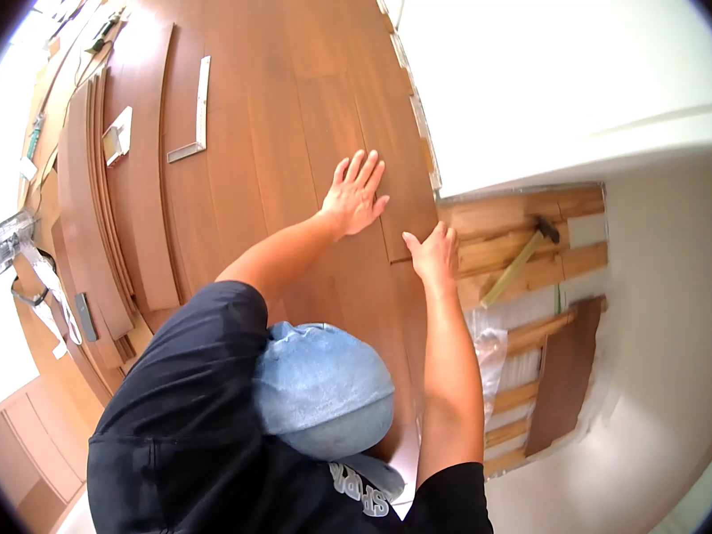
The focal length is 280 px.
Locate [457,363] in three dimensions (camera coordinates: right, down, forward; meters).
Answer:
(0.154, 0.147, 0.384)

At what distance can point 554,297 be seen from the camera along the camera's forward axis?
2.153 feet

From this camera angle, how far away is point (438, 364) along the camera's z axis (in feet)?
1.293

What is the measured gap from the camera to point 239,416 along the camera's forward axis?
0.564 feet

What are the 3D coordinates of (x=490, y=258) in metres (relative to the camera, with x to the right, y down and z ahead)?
(0.329, -0.022, 0.620)

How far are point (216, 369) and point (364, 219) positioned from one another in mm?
424

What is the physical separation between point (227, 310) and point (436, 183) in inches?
20.63

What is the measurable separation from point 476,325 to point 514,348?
162 mm

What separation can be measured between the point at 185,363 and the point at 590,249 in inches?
38.14

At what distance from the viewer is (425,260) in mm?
507

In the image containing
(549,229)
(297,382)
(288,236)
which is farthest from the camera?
(549,229)

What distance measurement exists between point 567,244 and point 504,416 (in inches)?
22.57

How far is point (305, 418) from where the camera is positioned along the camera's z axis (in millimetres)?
206

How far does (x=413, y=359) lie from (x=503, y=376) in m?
0.311

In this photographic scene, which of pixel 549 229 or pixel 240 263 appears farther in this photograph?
pixel 549 229

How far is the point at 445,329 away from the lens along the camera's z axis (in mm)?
425

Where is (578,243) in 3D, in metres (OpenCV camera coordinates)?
(0.656, -0.073, 0.617)

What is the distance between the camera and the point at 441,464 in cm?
27.4

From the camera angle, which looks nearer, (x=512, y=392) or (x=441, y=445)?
(x=441, y=445)

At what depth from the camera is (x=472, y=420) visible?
12.34 inches

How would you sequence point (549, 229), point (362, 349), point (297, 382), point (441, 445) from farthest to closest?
point (549, 229)
point (441, 445)
point (362, 349)
point (297, 382)

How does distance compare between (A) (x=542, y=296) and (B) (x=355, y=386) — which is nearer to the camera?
(B) (x=355, y=386)

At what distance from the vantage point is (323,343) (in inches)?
10.17
